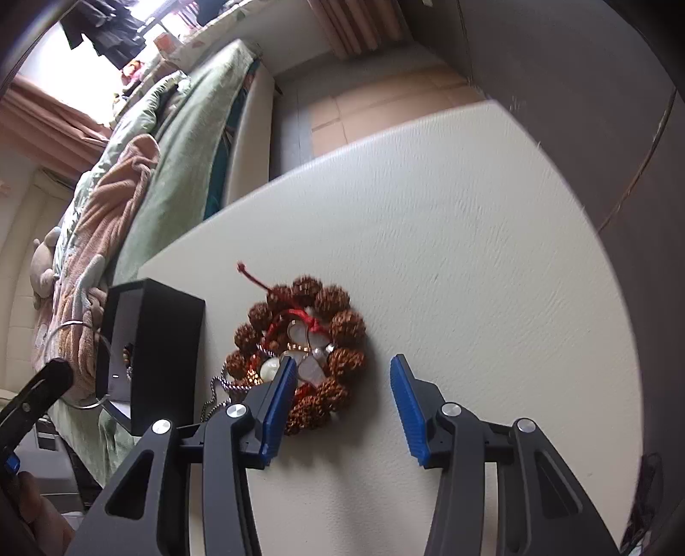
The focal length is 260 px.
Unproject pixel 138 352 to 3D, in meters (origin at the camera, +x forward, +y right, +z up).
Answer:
(0.135, -0.138, -0.040)

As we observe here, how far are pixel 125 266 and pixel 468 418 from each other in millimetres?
475

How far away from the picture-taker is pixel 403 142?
16.8 centimetres

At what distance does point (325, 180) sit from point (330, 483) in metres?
0.204

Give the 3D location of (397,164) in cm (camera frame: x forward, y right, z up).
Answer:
(16.4, 3.8, 8.9)

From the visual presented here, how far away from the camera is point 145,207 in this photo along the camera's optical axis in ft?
1.211

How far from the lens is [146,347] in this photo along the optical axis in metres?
0.142

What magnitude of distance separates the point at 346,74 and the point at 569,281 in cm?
145.2

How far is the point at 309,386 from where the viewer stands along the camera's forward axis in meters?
0.130

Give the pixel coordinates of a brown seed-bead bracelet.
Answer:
(339, 329)

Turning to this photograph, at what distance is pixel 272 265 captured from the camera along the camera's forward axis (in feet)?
0.594

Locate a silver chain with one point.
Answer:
[222,388]

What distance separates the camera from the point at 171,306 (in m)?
0.166

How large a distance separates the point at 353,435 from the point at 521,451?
93 mm

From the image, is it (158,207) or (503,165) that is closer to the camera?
(503,165)

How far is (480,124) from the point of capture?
145 millimetres

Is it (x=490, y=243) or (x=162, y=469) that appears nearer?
(x=162, y=469)

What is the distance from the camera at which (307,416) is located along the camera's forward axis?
12.3cm
